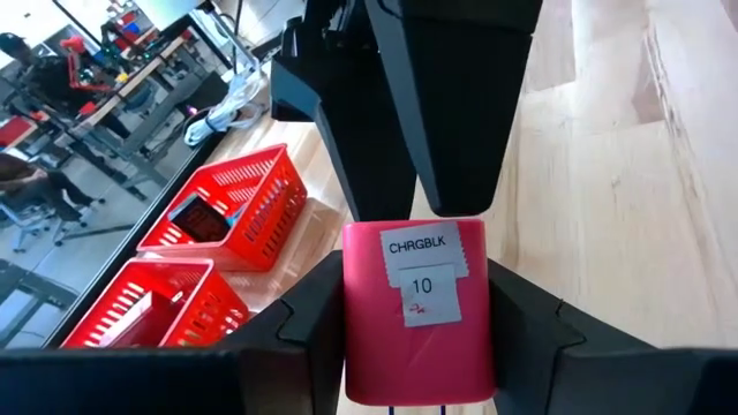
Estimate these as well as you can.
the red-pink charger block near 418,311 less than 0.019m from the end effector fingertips no
